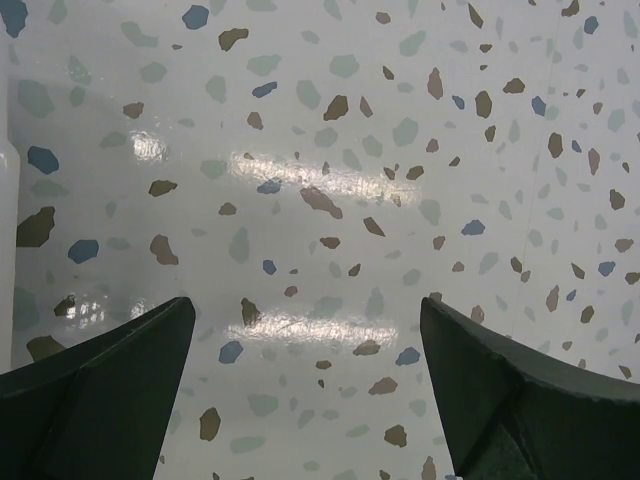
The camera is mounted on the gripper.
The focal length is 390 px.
Depth reading at the spot at (612, 147)?
[1] 31.3 centimetres
[2] 61.3 centimetres
[3] 120.0 centimetres
[4] 16.0 centimetres
[1]
Less than 10 centimetres from the camera: is that where the spot at (135, 164) is?
[1] No
[2] Yes
[1]
Next, the distance between the spot at (345, 364) and the spot at (135, 164).
[1] 167.9 centimetres
[2] 37.4 centimetres
[3] 79.3 centimetres
[4] 17.7 centimetres
[4]
Looking at this photo, is the spot at (478, 95) or the spot at (204, 375) farther from where the picture was taken?
[1] the spot at (204, 375)
[2] the spot at (478, 95)
[2]
What's the camera's distance to the spot at (345, 364)?
[1] 15.0 centimetres
[2] 25.7 centimetres
[2]
